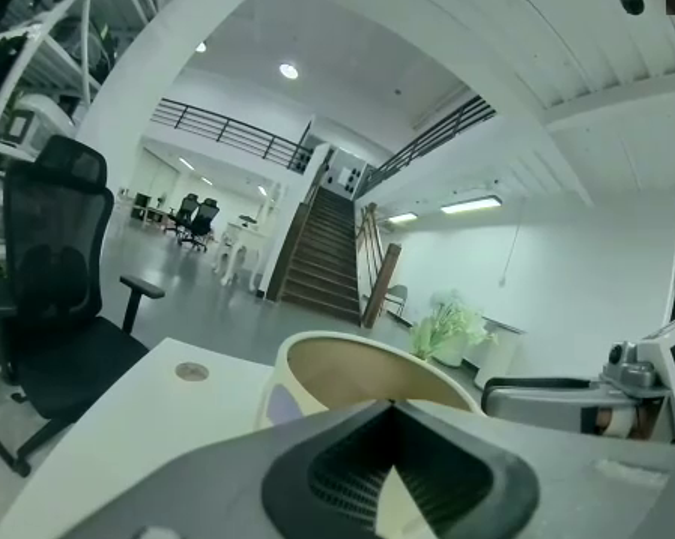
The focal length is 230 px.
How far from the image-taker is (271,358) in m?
1.528

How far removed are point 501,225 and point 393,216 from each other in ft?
7.316

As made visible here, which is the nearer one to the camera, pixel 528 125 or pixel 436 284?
pixel 528 125

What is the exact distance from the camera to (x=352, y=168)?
582.9 cm

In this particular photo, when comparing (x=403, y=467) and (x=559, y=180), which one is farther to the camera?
(x=559, y=180)

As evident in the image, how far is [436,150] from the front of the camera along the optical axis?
2.734 m

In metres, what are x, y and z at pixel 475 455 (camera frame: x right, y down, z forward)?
(0.037, 0.053, 0.044)

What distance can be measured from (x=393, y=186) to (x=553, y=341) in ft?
10.988

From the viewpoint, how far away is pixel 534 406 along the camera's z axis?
0.314 ft

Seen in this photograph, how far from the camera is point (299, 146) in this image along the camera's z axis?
17.260ft

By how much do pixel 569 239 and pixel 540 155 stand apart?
0.977 meters

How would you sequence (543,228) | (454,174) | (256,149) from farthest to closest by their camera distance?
(256,149) → (454,174) → (543,228)

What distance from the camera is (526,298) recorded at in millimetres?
1975

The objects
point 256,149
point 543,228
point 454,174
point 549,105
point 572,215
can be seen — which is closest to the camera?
point 549,105

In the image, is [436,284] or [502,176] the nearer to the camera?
[502,176]

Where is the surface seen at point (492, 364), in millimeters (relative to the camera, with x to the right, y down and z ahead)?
(1577, 987, 1874)

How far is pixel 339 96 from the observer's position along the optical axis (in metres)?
4.720

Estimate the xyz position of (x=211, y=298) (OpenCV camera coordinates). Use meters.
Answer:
(-1.263, 0.264, 2.197)

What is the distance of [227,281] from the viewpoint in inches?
107.70

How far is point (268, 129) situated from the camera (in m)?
5.041

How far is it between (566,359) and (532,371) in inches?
14.55

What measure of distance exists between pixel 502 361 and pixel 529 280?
39.99 inches

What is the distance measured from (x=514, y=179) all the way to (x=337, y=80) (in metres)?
4.203
